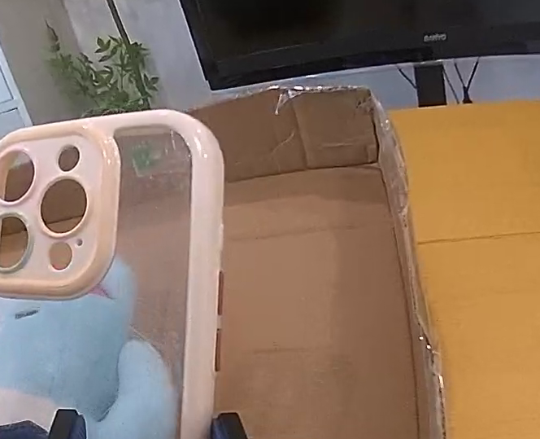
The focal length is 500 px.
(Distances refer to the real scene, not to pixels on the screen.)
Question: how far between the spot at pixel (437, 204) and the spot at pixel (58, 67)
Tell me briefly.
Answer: Somewhere around 1094 millimetres.

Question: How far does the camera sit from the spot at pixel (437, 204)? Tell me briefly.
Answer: 545 millimetres from the camera.

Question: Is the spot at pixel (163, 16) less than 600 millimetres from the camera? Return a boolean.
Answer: False

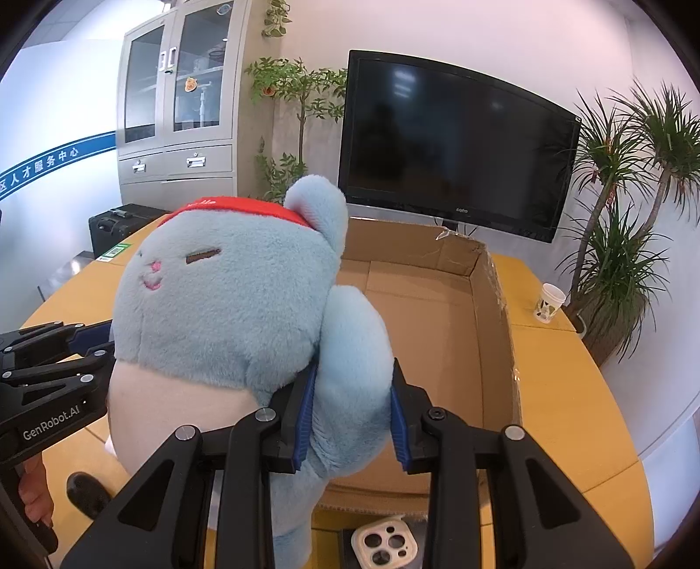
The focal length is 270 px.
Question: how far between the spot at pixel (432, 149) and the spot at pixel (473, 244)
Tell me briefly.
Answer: Somewhere around 813 millimetres.

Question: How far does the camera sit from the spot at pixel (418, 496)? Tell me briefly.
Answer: 186 millimetres from the camera.

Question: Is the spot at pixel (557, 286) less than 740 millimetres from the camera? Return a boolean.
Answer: False

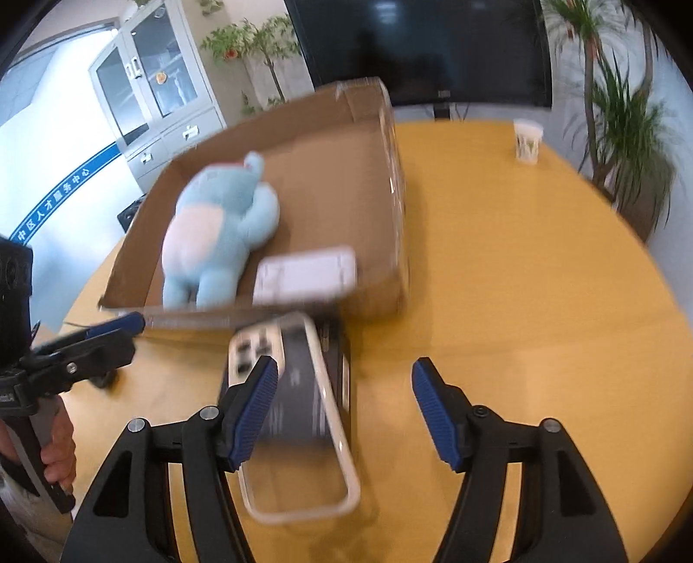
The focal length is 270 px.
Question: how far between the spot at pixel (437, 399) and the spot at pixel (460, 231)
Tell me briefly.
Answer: Somewhere around 279 millimetres.

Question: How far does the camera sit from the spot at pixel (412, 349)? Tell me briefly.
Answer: 228 millimetres from the camera.

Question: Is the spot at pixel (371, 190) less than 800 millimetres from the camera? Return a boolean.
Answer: True

